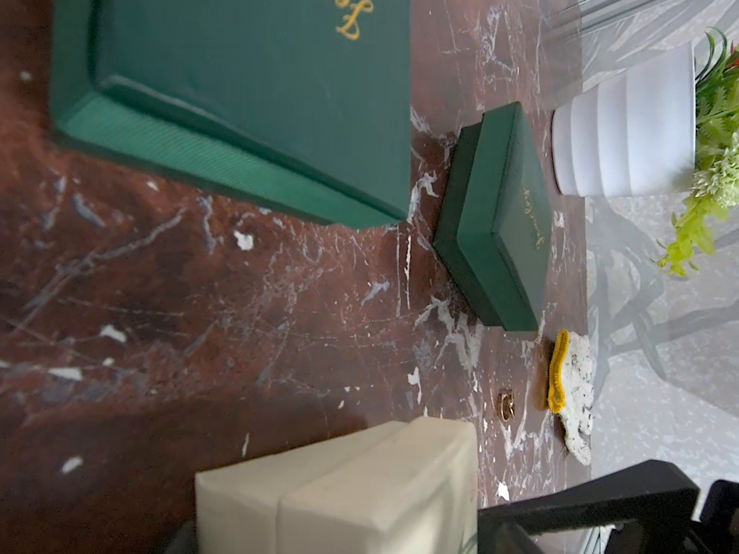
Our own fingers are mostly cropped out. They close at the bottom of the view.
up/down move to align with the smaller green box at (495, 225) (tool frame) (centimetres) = up by 4.3
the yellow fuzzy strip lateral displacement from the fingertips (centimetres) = right by 20.4
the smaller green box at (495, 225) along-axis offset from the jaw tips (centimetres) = 11.6
